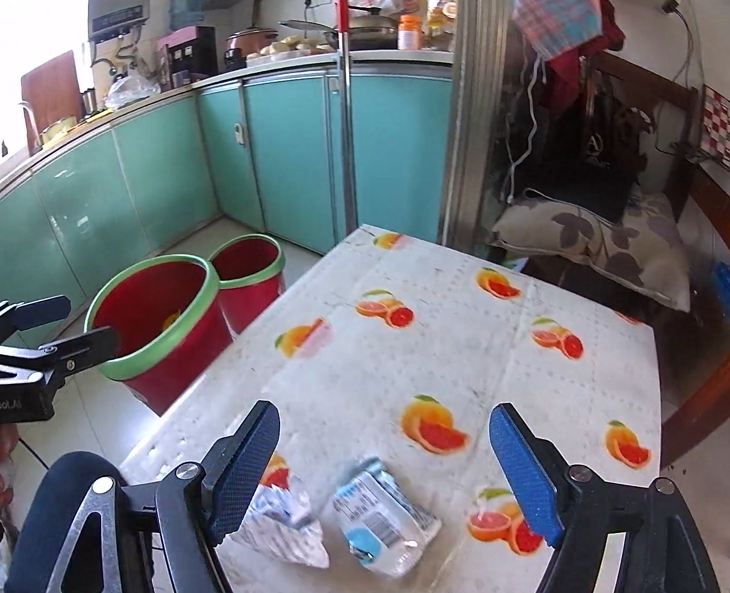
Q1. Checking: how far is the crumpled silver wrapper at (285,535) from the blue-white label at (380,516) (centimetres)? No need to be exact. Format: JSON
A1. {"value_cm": 8}

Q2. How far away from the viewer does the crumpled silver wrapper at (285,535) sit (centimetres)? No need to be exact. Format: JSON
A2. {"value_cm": 18}

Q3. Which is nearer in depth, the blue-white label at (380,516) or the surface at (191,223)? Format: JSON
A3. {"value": "blue-white label at (380,516)"}

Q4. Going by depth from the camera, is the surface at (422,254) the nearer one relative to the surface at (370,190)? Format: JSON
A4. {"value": true}

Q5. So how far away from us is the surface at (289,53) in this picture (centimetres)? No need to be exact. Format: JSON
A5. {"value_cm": 90}

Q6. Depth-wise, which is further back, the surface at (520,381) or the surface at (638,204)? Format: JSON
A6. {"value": "surface at (638,204)"}

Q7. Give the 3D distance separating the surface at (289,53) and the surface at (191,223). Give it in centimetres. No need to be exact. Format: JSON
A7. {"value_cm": 100}

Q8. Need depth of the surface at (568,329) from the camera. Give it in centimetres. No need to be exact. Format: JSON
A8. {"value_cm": 39}

